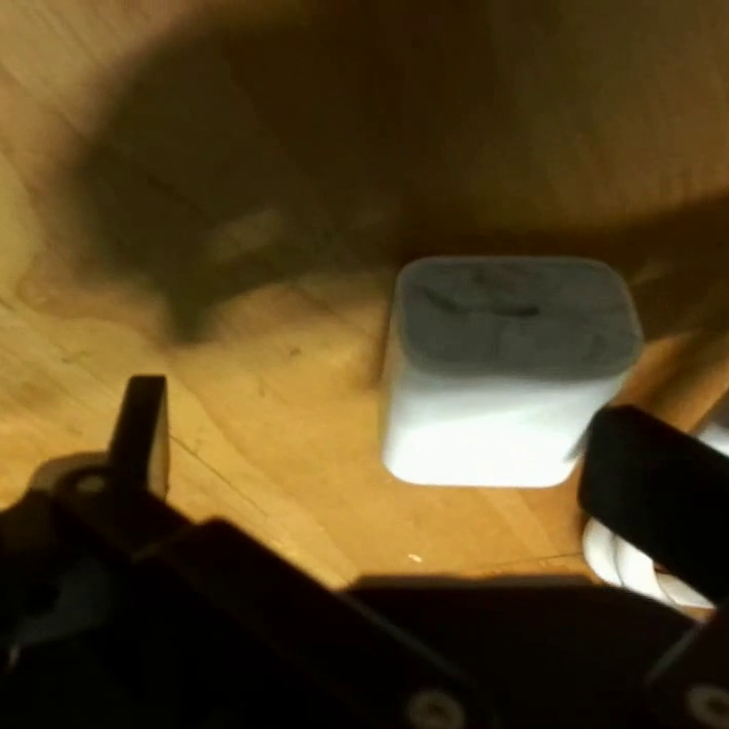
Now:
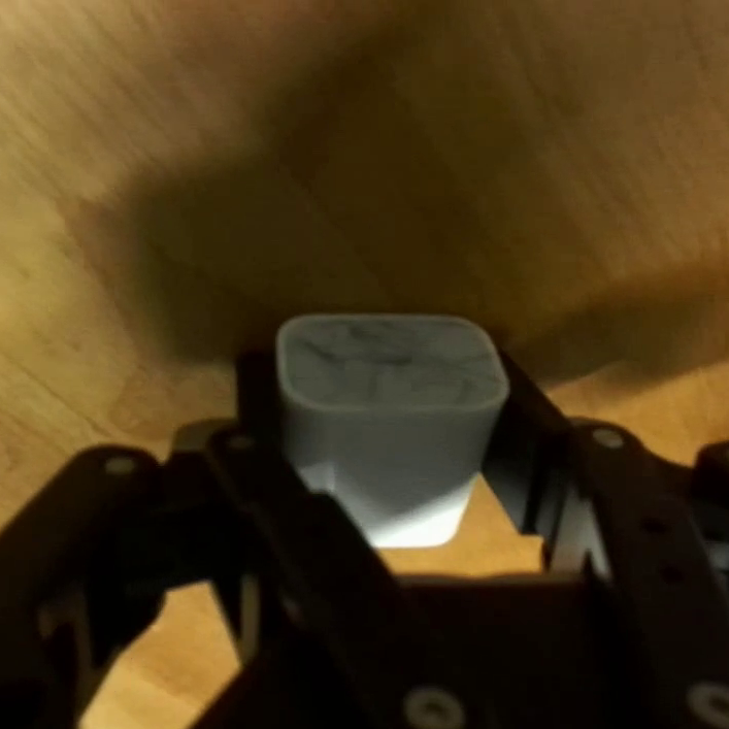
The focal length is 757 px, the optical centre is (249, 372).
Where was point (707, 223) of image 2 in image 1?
[669, 169]
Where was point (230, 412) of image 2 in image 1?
[147, 302]
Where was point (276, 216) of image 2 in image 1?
[201, 102]
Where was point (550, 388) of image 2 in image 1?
hidden
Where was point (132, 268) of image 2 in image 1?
[36, 139]
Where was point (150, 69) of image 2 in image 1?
out of view
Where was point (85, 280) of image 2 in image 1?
out of view
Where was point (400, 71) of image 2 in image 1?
out of view
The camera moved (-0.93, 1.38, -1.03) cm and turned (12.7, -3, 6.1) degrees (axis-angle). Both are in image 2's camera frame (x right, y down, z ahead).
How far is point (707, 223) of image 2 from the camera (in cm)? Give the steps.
In image 1: (669, 169)
Lens distortion: small
Without the rotation = (669, 169) rotated by (-12.7, 3, -6.1) degrees = (689, 293)
Shift in y = 293 - 223 = 70 px
Pixels from centre = 293 - 372 = -79 px
Depth = (focal length × move down - pixels from centre × move ahead) / shift = (757 × 1.38 - (-79) × (-1.03)) / 70 = (1044.66 - 81.37) / 70 = 963.29 / 70 = 13.8 cm
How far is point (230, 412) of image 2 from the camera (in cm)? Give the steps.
In image 1: (147, 302)
Lens distortion: small
Without the rotation = (147, 302) rotated by (-12.7, 3, -6.1) degrees = (189, 479)
Shift in y = 479 - 412 = 67 px
Pixels from centre = 479 - 372 = 107 px
Depth = (focal length × move down - pixels from centre × move ahead) / shift = (757 × 1.38 - 107 × (-1.03)) / 67 = (1044.66 - (-110.21)) / 67 = 1154.87 / 67 = 17.2 cm
